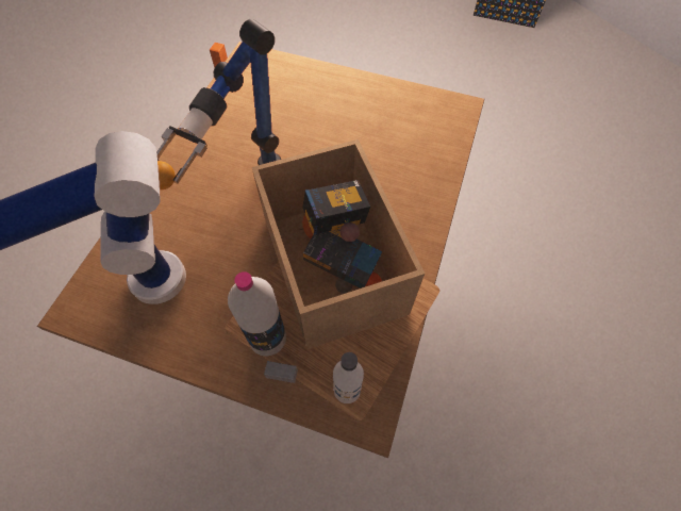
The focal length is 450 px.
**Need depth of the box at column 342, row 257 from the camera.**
100.8 centimetres.

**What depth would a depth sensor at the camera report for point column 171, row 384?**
191.9 centimetres.

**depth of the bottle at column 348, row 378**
84.1 centimetres.

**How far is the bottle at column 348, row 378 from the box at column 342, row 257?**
28.2 centimetres.

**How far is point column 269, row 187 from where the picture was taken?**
109.1 centimetres.

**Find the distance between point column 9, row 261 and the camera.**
220.8 centimetres.

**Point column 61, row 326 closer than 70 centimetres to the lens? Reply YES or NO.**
NO.

